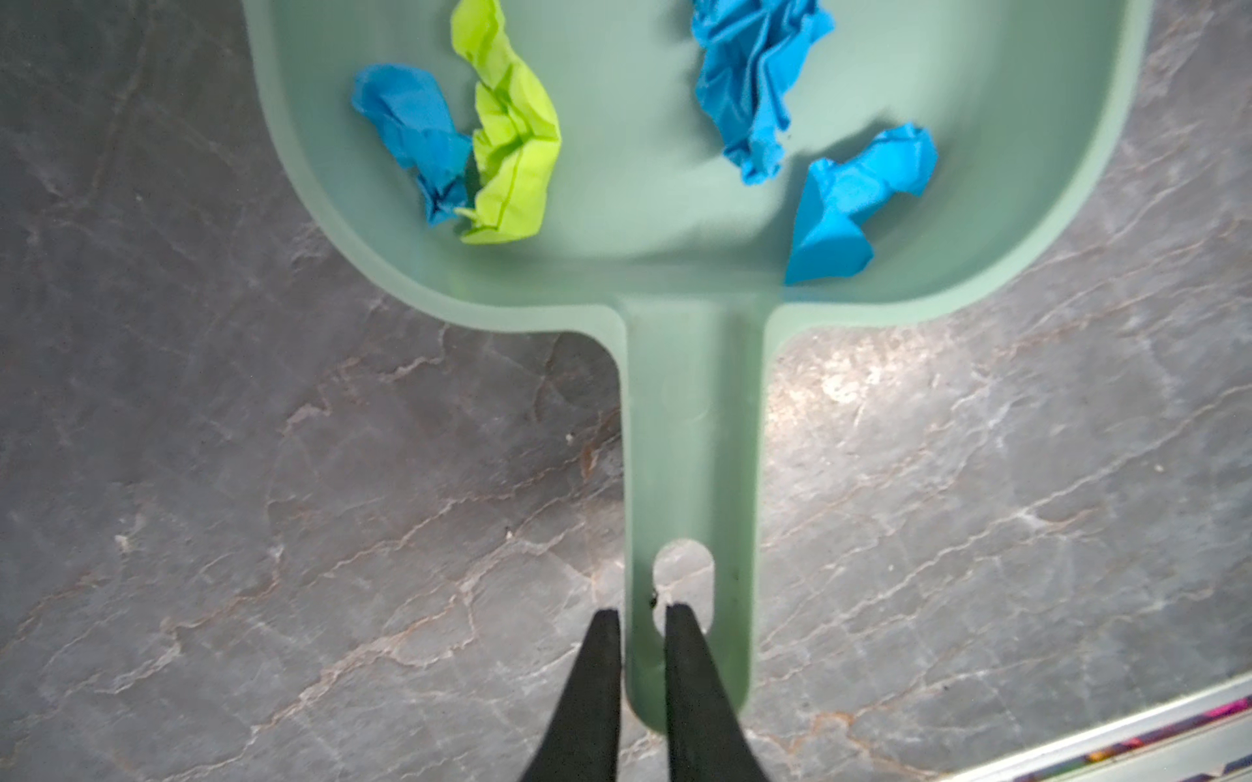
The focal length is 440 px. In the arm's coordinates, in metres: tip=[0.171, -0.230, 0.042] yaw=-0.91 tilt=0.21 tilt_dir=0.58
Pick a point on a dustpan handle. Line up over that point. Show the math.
Dustpan handle: pixel (671, 479)
Spot straight below the gripper: (627, 539)
Error right in the image ≈ 0.009 m
Error up in the image ≈ 0.033 m
Image right, in the arm's axes = (cos(yaw), sin(yaw)) = (cos(-0.91), sin(-0.91)) = (0.614, -0.790)
Image up, in the arm's axes = (-sin(yaw), cos(yaw)) = (0.790, 0.614)
Move = error right × image right + error up × image up = 0.009 × (0.614, -0.790) + 0.033 × (0.790, 0.614) = (0.032, 0.013) m
Goal = tip + move = (0.171, -0.230) + (0.032, 0.013) = (0.203, -0.217) m
Length of the move = √(0.032² + 0.013²) = 0.035 m
Lined up already (within 0.02 m)? 0.035 ≥ 0.02, so no
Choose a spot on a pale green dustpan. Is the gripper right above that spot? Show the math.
Pale green dustpan: pixel (649, 267)
Spot straight below the gripper: (627, 539)
Error right in the image ≈ 0.005 m
Error up in the image ≈ 0.072 m
Image right, in the arm's axes = (cos(yaw), sin(yaw)) = (cos(-0.91), sin(-0.91)) = (0.614, -0.790)
Image up, in the arm's axes = (-sin(yaw), cos(yaw)) = (0.790, 0.614)
Move = error right × image right + error up × image up = 0.005 × (0.614, -0.790) + 0.072 × (0.790, 0.614) = (0.060, 0.040) m
Goal = tip + move = (0.171, -0.230) + (0.060, 0.040) = (0.231, -0.190) m
Length of the move = √(0.060² + 0.040²) = 0.072 m
Lined up (within 0.02 m)? 0.072 ≥ 0.02, so no
